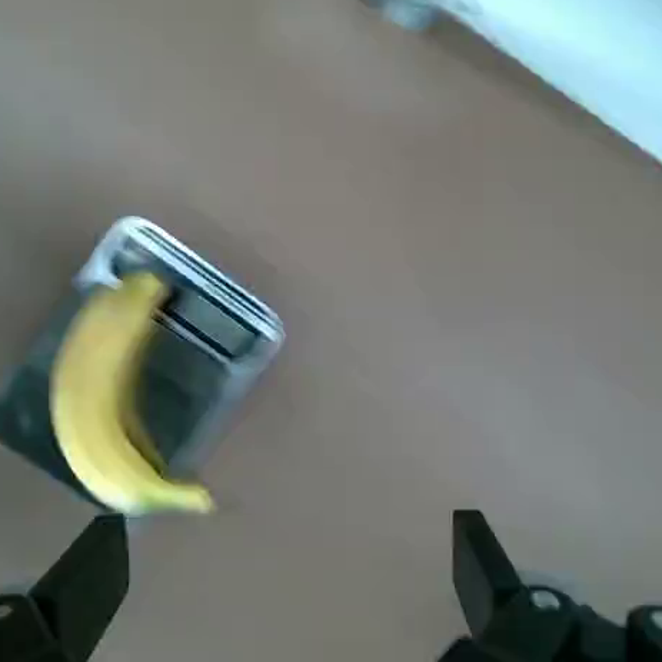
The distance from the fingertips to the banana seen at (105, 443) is 27.0 centimetres.
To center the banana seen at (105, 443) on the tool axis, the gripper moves 14.5 centimetres to the left and 5.6 centimetres down.
